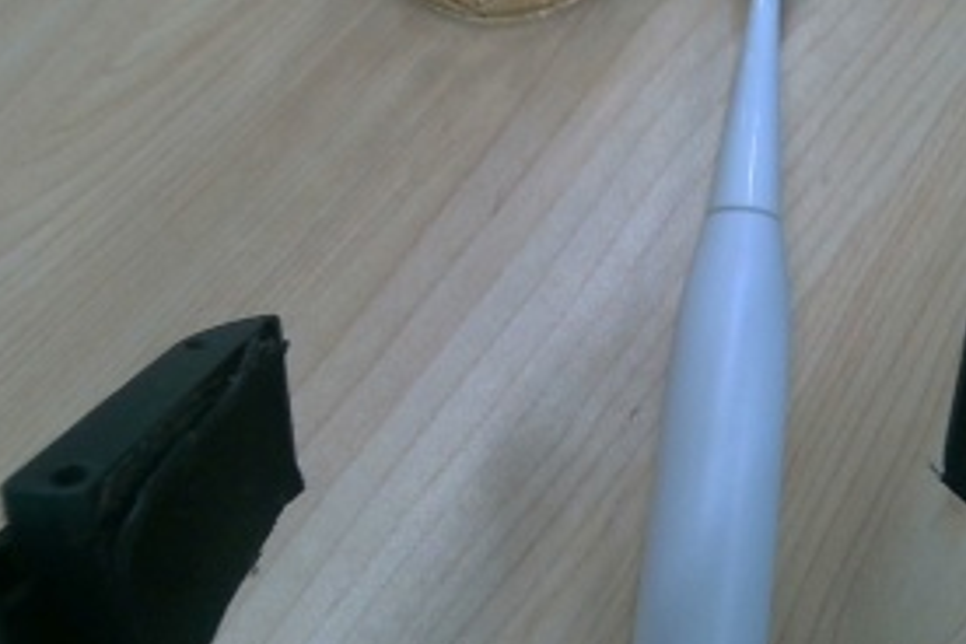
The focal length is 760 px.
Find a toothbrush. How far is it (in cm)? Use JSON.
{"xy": [701, 638], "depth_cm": 14.2}
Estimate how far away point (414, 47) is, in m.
0.197
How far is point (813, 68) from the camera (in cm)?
18.3
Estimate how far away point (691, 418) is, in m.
0.155
